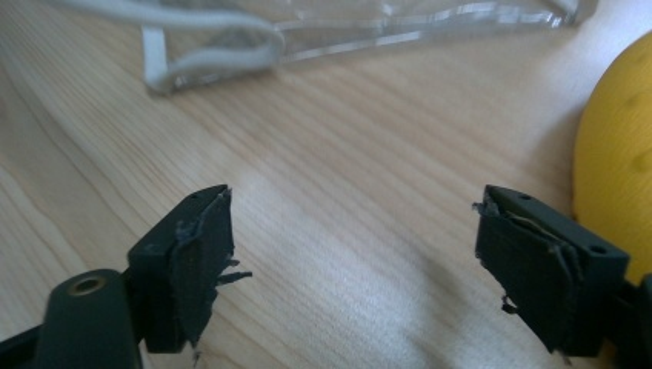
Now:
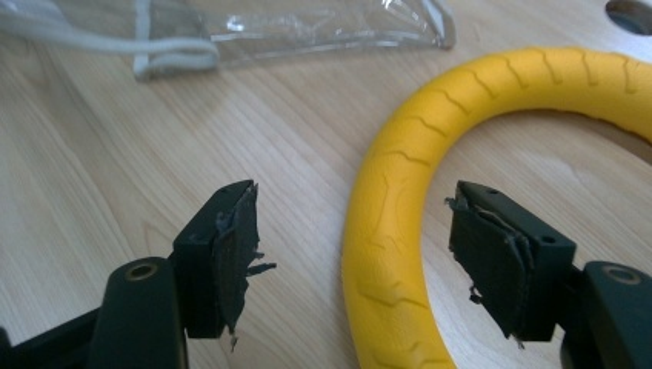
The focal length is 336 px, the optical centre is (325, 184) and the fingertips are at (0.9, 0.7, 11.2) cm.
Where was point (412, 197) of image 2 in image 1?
out of view
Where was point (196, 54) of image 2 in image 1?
[245, 48]
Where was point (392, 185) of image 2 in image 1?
out of view
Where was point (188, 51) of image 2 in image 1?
[238, 38]
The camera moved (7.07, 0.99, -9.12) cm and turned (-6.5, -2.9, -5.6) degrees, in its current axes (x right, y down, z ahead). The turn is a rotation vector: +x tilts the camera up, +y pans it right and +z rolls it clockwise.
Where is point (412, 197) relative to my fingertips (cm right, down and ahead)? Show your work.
In image 1: out of view, so can't triangulate
Estimated depth ≈ 17.1 cm
Right of the camera = (x - centre x) × depth / focal length = (412 - 325) × 17.1 / 336 = 4.4 cm
Down from the camera = (y - centre y) × depth / focal length = (197 - 184) × 17.1 / 336 = 0.7 cm
Offset = (right, down, depth) - fingertips = (4.4, 0.7, 17.1) - (0.9, 0.7, 11.2) = (3.5, 0.0, 5.9) cm
Between the fingers? no
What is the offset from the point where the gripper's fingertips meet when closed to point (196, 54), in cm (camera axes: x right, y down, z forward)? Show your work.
In image 1: (245, 48)
Lens distortion: small
Without the rotation = (245, 48) rotated by (6.5, 2.9, 5.6) degrees = (275, -4)
Disparity in x = 275 - 196 = 79 px
Pixels from centre = 275 - 325 = -50 px
Depth = (focal length × move right - pixels from centre × move ahead) / disparity = (336 × 7.07 - (-50) × (-9.12)) / 79 = (2375.52 - 456) / 79 = 1919.52 / 79 = 24.3 cm
Right of the camera = (x - centre x) × depth / focal length = (196 - 325) × 24.3 / 336 = -9.3 cm
Down from the camera = (y - centre y) × depth / focal length = (54 - 184) × 24.3 / 336 = -9.4 cm
Offset = (right, down, depth) - fingertips = (-9.3, -9.4, 24.3) - (0.9, 0.7, 11.2) = (-10.2, -10.1, 13.1) cm
Between the fingers? no
